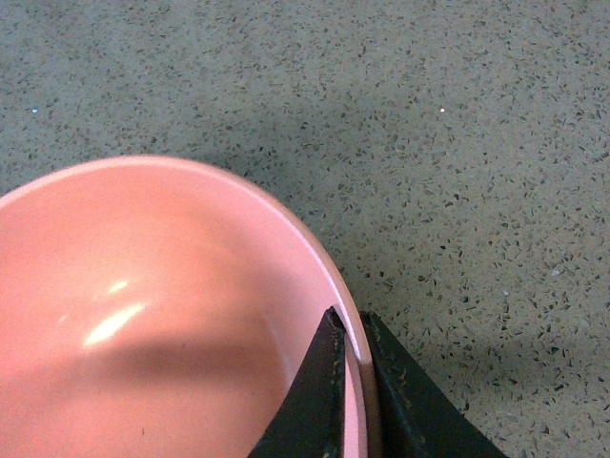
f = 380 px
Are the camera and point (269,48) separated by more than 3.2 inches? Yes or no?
Yes

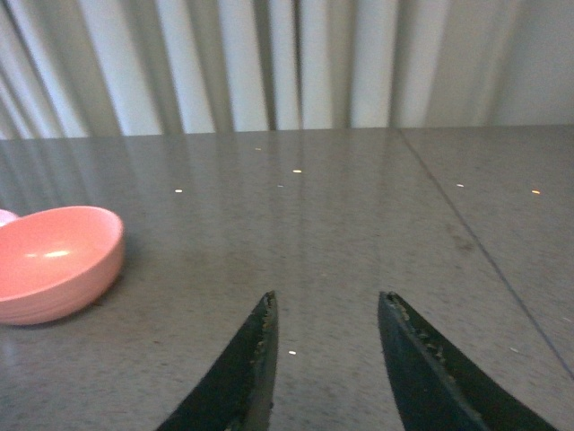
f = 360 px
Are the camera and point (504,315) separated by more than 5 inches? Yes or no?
Yes

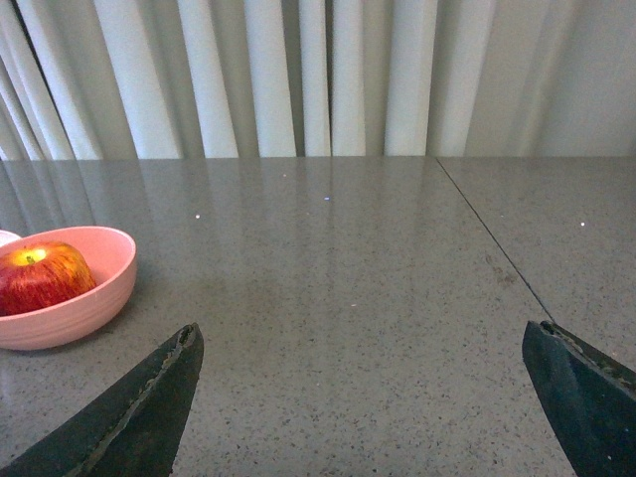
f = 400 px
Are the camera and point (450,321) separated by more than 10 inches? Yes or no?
Yes

